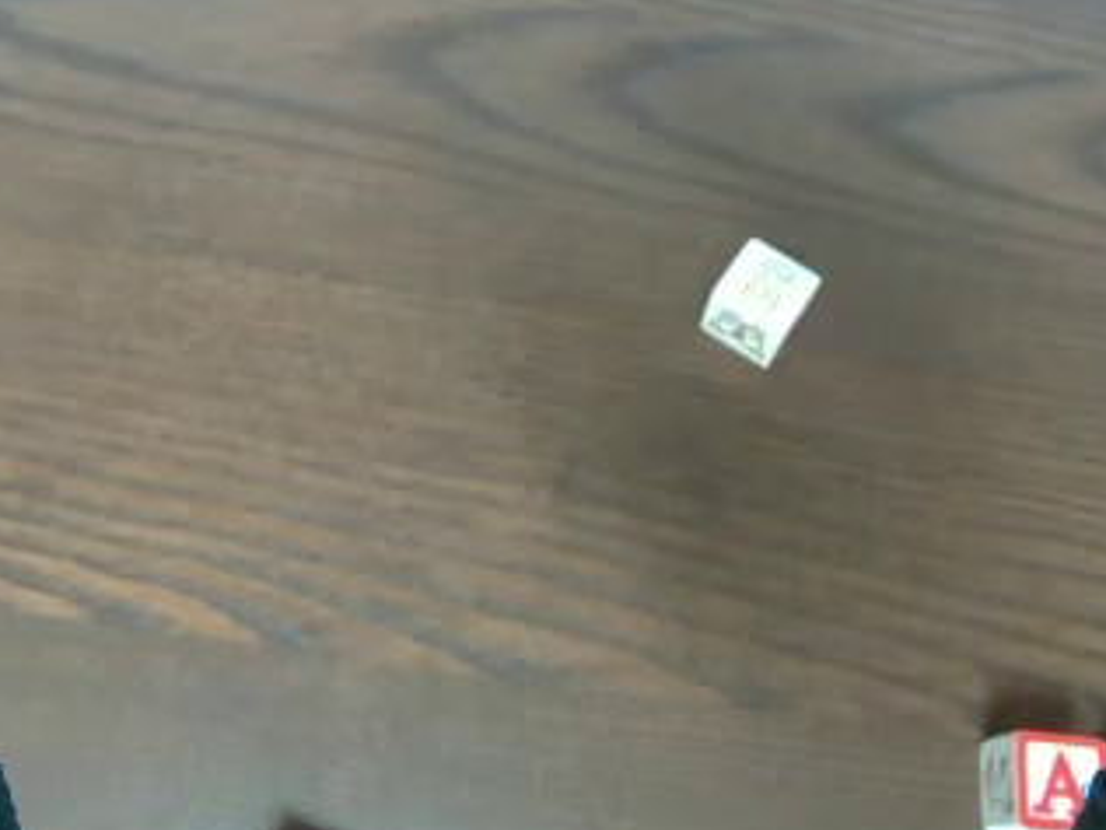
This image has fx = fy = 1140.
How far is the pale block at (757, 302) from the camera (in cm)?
41.8
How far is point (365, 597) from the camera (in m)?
0.397
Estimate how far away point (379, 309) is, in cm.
43.8
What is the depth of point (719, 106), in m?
0.476
